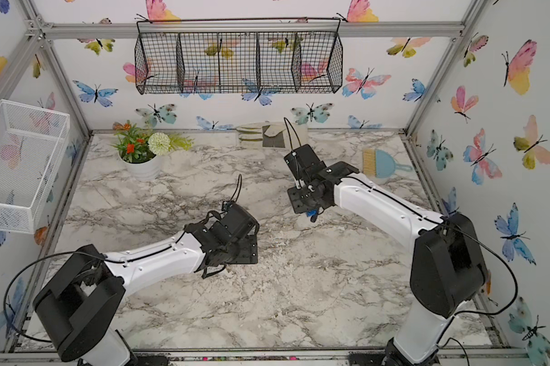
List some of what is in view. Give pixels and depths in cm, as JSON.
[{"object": "blue dustpan brush", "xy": [376, 163], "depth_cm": 113.8}, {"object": "potted flower plant", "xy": [133, 144], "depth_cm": 97.7}]
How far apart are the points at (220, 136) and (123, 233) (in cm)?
47.8
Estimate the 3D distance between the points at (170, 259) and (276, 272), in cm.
44.2
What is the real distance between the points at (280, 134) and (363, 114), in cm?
30.0
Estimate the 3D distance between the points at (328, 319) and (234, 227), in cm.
38.1
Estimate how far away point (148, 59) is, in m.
1.006
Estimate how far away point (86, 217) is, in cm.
101.7
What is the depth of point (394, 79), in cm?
110.7
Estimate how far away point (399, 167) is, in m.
1.130
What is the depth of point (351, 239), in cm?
97.2
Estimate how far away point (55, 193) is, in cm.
109.7
